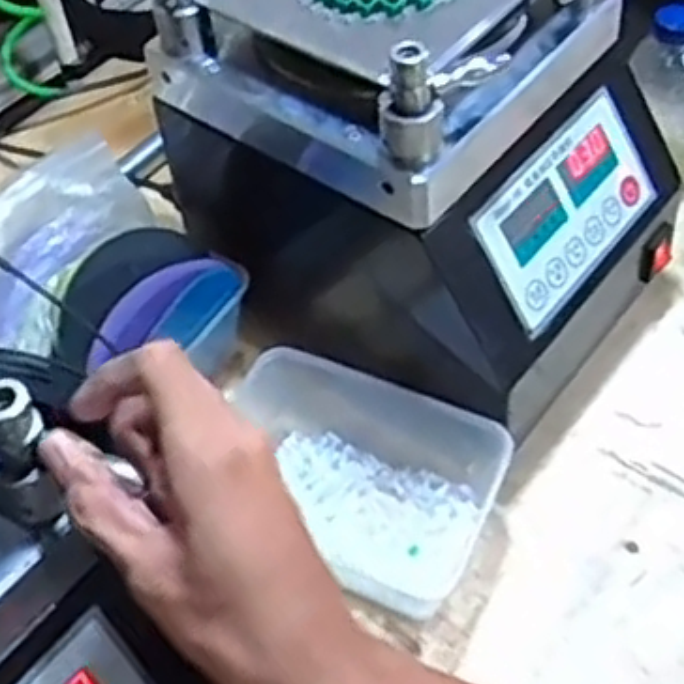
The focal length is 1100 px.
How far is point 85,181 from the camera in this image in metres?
0.760

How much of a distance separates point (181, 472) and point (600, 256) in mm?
383

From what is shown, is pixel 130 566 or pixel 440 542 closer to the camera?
pixel 130 566

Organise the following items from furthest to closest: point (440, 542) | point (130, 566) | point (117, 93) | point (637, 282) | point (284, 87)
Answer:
point (117, 93), point (637, 282), point (440, 542), point (284, 87), point (130, 566)

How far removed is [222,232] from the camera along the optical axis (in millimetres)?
840

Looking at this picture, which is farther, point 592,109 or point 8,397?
point 592,109

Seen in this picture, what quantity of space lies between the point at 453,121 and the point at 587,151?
0.125m

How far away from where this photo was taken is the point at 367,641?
0.428 meters

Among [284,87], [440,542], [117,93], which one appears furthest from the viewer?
[117,93]

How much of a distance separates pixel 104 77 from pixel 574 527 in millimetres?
624

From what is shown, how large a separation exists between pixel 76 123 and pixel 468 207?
1.600 feet

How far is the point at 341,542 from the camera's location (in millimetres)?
711

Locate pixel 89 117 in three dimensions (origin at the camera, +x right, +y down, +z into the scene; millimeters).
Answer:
(-232, -206, 990)

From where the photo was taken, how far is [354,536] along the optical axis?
0.712 meters

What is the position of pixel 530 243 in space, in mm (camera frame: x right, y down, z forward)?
(114, -61, 664)

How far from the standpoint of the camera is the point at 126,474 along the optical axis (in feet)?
1.416

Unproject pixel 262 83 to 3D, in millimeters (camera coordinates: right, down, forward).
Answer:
(-47, -153, 635)

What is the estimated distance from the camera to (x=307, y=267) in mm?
820

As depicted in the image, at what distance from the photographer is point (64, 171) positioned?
0.755 metres

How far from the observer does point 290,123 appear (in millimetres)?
624

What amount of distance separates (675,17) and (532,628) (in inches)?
16.85

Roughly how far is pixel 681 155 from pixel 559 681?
433 mm
